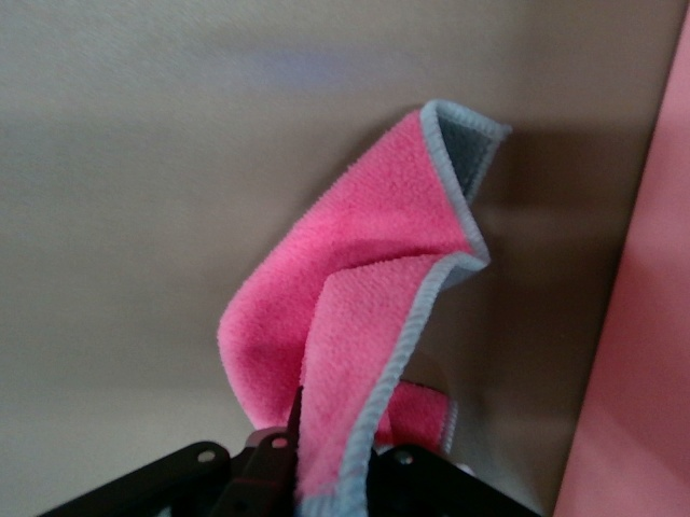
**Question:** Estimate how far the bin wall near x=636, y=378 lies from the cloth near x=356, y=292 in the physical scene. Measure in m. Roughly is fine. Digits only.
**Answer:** 0.13

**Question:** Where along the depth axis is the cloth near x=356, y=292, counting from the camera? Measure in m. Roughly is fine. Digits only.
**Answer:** 0.14

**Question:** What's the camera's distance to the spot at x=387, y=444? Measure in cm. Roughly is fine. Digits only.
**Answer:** 18

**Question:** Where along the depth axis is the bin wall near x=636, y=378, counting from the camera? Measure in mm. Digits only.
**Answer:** 170

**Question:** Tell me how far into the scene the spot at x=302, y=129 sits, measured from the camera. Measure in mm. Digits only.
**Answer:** 156

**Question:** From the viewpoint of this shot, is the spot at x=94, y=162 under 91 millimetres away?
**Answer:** no

